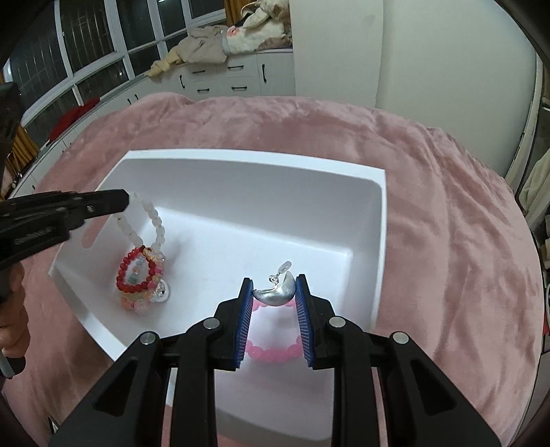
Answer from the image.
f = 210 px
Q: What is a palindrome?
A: A palindrome is a word or phrase that reads the same forwards and backwards.
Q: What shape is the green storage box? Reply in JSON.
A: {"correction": "The box is white, not green", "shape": "rectangular"}
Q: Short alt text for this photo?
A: Robot gripper holding a silver trinket
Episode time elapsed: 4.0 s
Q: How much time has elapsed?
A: The elapsed time is 4.0 s.
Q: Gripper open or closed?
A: Partly closed, holding a silver object
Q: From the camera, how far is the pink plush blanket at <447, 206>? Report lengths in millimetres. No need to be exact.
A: 208
